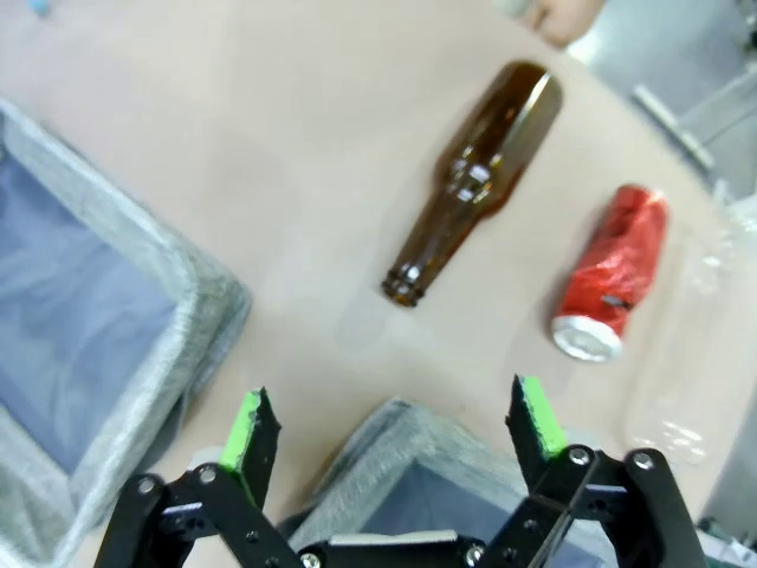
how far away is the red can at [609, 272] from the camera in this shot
25.9 centimeters
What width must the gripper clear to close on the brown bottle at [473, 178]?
4.5 centimeters
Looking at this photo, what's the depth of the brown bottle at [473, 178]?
25.1 centimeters
